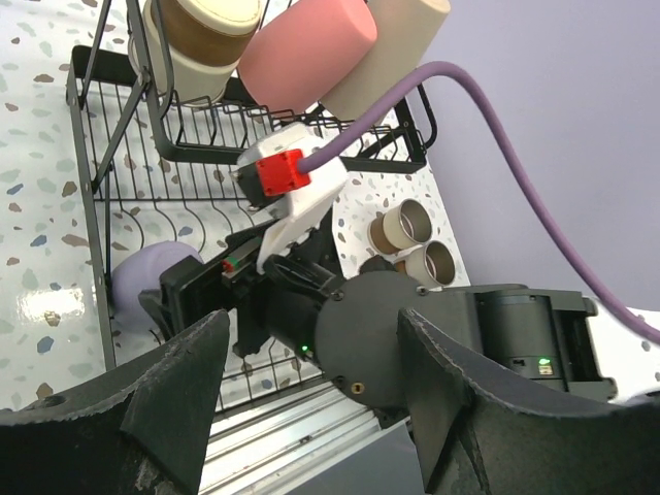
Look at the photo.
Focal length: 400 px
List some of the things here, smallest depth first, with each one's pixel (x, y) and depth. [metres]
beige cup: [207, 38], 0.264 m
pink cup: [296, 59], 0.319 m
black metal dish rack: [136, 145], 0.489 m
small metal cup: [408, 225], 0.695 m

